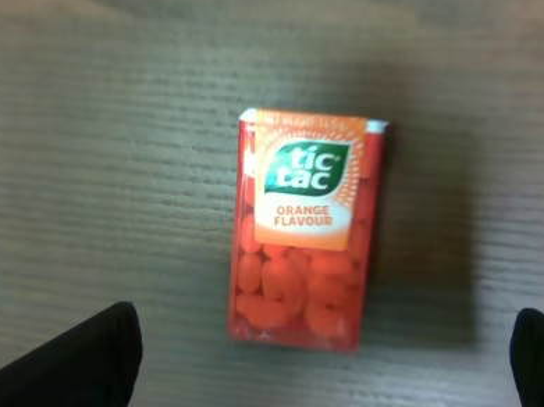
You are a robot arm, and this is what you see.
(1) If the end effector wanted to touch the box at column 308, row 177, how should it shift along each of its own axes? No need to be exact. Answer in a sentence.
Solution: For the jaws to reach the box at column 308, row 177, they need to travel 0 cm to the left, 2 cm up and 3 cm forward.
